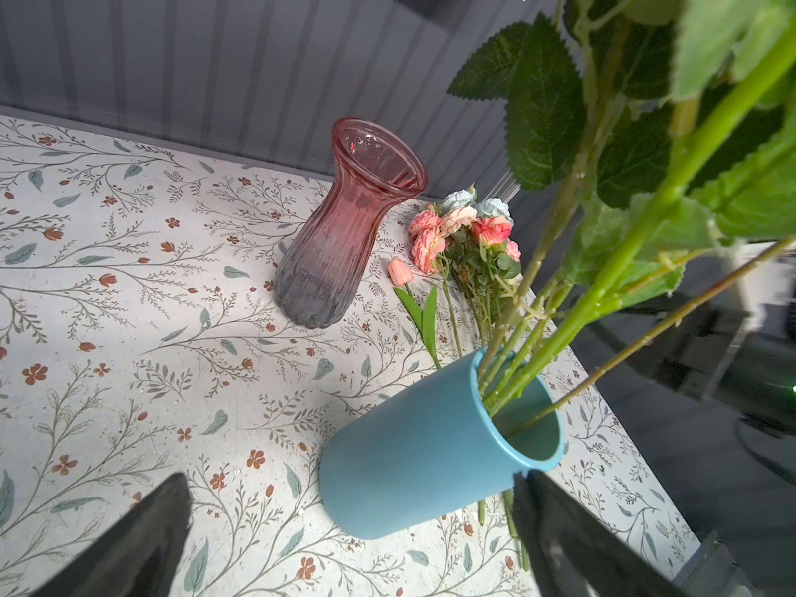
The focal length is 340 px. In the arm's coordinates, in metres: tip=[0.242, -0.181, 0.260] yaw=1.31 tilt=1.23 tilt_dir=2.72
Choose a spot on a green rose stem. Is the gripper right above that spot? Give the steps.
Green rose stem: pixel (704, 142)
Going straight down, the gripper lands at: (220, 575)
Gap right in the picture ≈ 0.065 m
Gap up in the picture ≈ 0.069 m
Picture right, in the arm's axes = (cos(yaw), sin(yaw)) = (cos(1.31), sin(1.31)) = (0.258, 0.966)
Picture up, in the arm's axes = (-sin(yaw), cos(yaw)) = (-0.966, 0.258)
Move = gap right * picture right + gap up * picture up = 0.065 * (0.258, 0.966) + 0.069 * (-0.966, 0.258) = (-0.050, 0.081) m
Goal = tip + move = (0.242, -0.181) + (-0.050, 0.081) = (0.192, -0.100) m
Distance to move = sqrt((-0.050)^2 + 0.081^2) = 0.095 m
Lined up (within 0.02 m)? 0.095 >= 0.02, so no
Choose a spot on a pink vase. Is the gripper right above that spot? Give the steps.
Pink vase: pixel (319, 253)
Going straight down, the gripper lands at: (220, 575)
Gap right in the picture ≈ 0.023 m
Gap up in the picture ≈ 0.244 m
Picture right, in the arm's axes = (cos(yaw), sin(yaw)) = (cos(1.31), sin(1.31)) = (0.258, 0.966)
Picture up, in the arm's axes = (-sin(yaw), cos(yaw)) = (-0.966, 0.258)
Move = gap right * picture right + gap up * picture up = 0.023 * (0.258, 0.966) + 0.244 * (-0.966, 0.258) = (-0.230, 0.085) m
Goal = tip + move = (0.242, -0.181) + (-0.230, 0.085) = (0.012, -0.096) m
Distance to move = sqrt((-0.230)^2 + 0.085^2) = 0.245 m
Lined up (within 0.02 m)? 0.245 >= 0.02, so no
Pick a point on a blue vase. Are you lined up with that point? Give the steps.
Blue vase: pixel (425, 456)
Going straight down, the gripper lands at: (220, 575)
Gap right in the picture ≈ 0.091 m
Gap up in the picture ≈ 0.047 m
Picture right, in the arm's axes = (cos(yaw), sin(yaw)) = (cos(1.31), sin(1.31)) = (0.258, 0.966)
Picture up, in the arm's axes = (-sin(yaw), cos(yaw)) = (-0.966, 0.258)
Move = gap right * picture right + gap up * picture up = 0.091 * (0.258, 0.966) + 0.047 * (-0.966, 0.258) = (-0.022, 0.100) m
Goal = tip + move = (0.242, -0.181) + (-0.022, 0.100) = (0.220, -0.081) m
Distance to move = sqrt((-0.022)^2 + 0.100^2) = 0.102 m
Lined up (within 0.02 m)? 0.102 >= 0.02, so no
